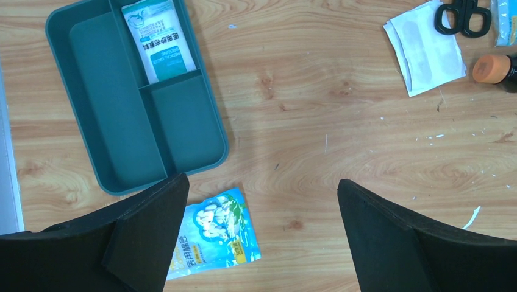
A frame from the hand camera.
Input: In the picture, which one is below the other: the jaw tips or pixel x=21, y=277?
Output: pixel x=21, y=277
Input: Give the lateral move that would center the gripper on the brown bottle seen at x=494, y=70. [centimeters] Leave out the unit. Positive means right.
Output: 23.2
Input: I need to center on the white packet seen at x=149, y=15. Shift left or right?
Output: left
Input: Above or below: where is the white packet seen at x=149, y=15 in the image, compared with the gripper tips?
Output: above
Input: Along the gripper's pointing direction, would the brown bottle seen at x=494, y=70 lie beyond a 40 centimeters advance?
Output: no
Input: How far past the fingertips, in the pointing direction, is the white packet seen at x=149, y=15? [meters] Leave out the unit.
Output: 0.228
